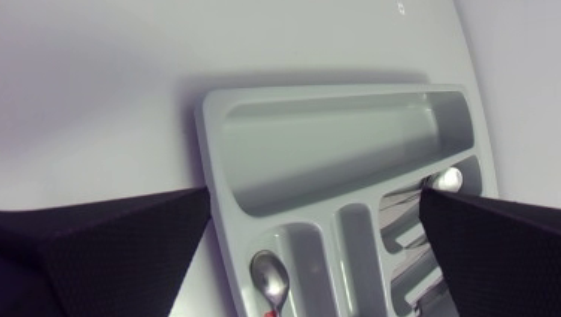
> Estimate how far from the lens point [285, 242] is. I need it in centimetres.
Point [285, 242] sits about 25.4 centimetres away.
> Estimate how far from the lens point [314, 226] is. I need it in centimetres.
Point [314, 226] sits about 23.1 centimetres away.
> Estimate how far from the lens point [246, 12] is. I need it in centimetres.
Point [246, 12] sits about 26.7 centimetres away.
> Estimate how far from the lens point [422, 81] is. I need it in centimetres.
Point [422, 81] sits about 43.7 centimetres away.
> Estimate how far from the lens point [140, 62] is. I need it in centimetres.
Point [140, 62] sits about 20.8 centimetres away.
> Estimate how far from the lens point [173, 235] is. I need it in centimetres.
Point [173, 235] sits about 9.0 centimetres away.
